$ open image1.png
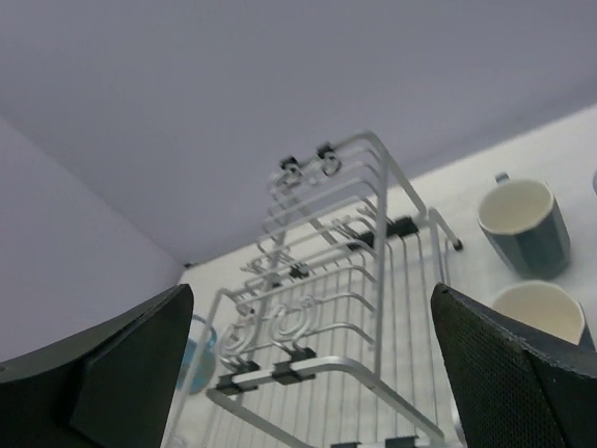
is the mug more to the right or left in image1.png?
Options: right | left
right
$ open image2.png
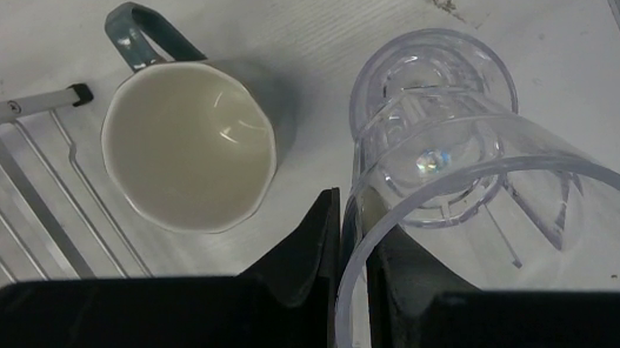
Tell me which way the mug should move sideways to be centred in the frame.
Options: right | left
right
